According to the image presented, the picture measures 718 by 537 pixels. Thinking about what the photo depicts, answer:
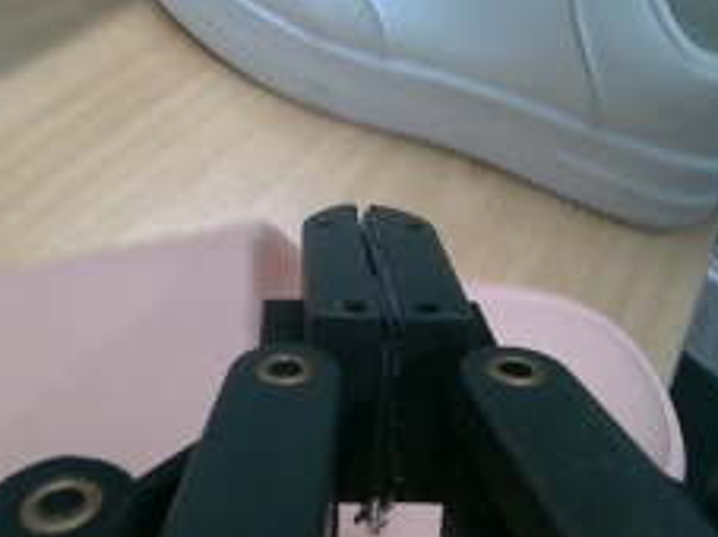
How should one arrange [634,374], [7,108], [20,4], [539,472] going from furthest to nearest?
[20,4], [7,108], [634,374], [539,472]

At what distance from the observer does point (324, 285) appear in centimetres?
8.5

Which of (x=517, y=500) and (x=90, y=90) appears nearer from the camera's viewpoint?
(x=517, y=500)

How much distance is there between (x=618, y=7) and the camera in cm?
23.1

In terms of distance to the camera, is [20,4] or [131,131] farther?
[20,4]

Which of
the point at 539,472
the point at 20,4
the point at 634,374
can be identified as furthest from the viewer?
the point at 20,4

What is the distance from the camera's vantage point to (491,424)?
6.9cm

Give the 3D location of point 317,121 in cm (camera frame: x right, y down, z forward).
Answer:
(-1.7, -5.9, 27.4)

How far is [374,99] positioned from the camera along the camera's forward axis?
0.876 ft

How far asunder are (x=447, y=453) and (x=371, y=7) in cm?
20.0

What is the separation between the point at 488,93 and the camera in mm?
257

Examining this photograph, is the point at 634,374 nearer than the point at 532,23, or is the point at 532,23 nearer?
the point at 634,374

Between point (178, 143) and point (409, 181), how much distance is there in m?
0.089

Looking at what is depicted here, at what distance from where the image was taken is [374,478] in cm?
8.4

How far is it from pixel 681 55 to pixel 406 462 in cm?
20.2

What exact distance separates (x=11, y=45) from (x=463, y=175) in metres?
0.181

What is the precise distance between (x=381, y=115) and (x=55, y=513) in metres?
0.231

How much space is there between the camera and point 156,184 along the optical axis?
232 mm

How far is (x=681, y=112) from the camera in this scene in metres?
0.244

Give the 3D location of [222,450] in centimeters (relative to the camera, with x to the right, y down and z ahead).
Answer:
(-1.3, 1.7, 6.3)

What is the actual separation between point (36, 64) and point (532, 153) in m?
0.191

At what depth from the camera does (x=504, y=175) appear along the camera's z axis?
0.289m

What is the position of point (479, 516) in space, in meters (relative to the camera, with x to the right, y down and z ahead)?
(0.013, 0.028, 0.077)
